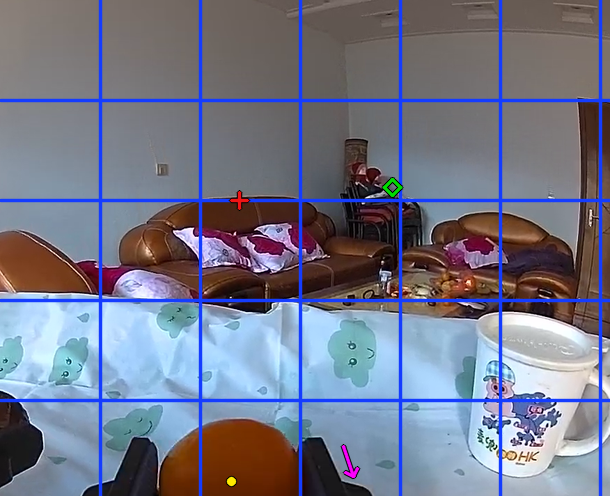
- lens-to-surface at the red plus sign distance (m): 3.4
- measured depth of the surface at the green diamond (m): 4.7
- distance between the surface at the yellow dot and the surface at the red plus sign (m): 3.3
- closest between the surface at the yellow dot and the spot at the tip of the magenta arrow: surface at the yellow dot
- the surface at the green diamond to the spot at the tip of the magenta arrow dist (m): 4.6
